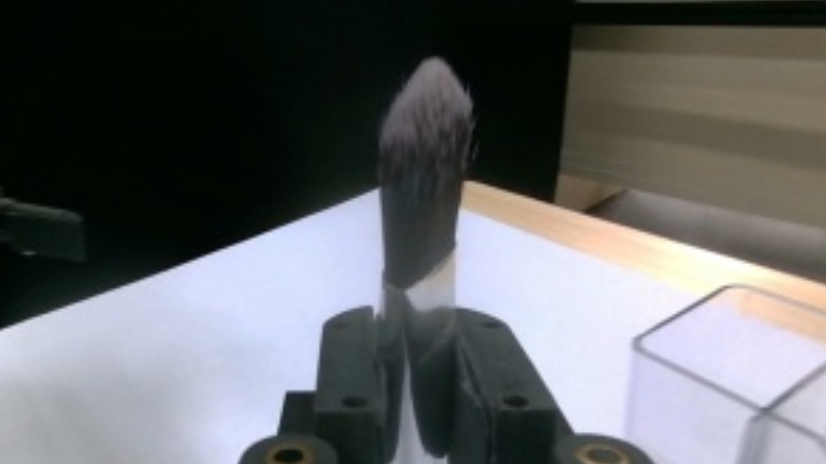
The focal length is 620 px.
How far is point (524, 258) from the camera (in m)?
0.471
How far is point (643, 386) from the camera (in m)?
0.205
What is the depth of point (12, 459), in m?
0.352
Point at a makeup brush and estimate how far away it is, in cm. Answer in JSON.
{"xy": [428, 120], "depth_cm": 7.6}
